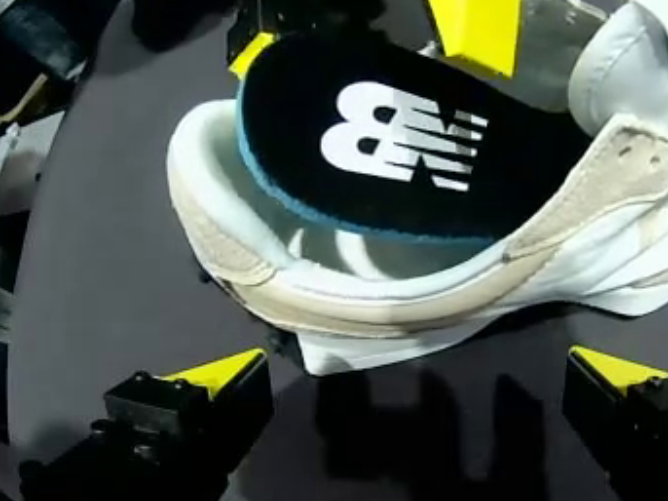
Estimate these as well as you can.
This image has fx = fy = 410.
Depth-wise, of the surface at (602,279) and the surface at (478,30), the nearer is the surface at (478,30).
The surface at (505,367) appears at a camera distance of 0.168 m.
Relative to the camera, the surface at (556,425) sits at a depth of 0.153 m.
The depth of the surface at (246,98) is 0.089 m.
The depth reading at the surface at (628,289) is 0.135 m.
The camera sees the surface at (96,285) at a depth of 0.232 m.
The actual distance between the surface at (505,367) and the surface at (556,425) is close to 0.037 m.
